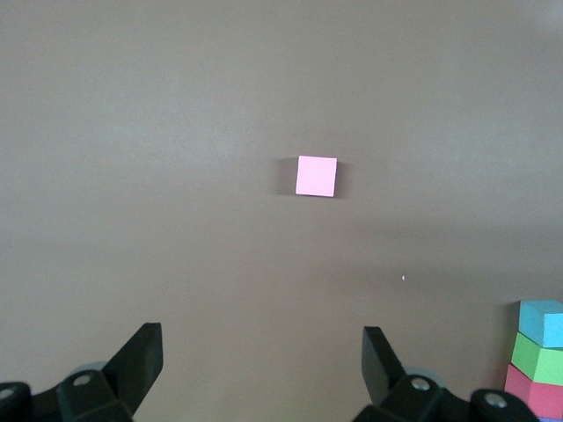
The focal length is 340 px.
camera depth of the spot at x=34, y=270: 25in
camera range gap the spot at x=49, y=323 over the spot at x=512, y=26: 3in
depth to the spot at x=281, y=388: 26in
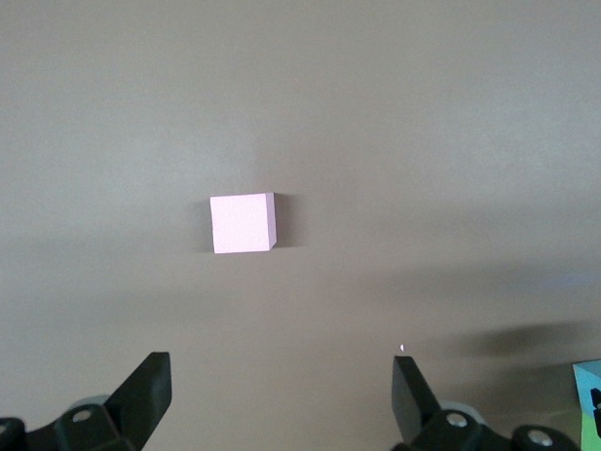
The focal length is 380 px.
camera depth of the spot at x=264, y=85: 18in
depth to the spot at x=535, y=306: 18in
